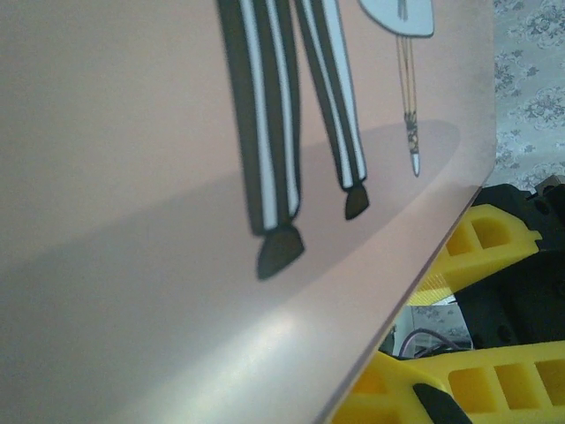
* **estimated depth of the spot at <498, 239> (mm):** 125
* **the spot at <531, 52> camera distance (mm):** 485
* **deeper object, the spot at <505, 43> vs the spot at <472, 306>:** spot at <505, 43>
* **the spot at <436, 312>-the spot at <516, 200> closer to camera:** spot at <516, 200>
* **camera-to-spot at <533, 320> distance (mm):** 128
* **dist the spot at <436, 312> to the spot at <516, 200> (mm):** 683
